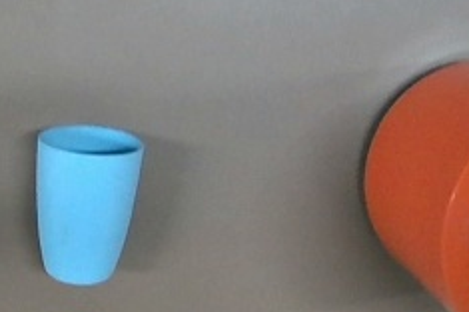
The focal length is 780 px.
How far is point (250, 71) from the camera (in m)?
0.60
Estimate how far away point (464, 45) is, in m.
0.59
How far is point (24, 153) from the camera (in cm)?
61.1
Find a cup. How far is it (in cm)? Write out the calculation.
Pixel: (88, 163)
Edge pixels: (89, 127), (89, 285)
Size in the image = 285 - 127 = 158 px
True size ≈ 12.0 cm
Depth = focal length × true size / size in the image = 780 × 12.0 / 158 = 59.2 cm
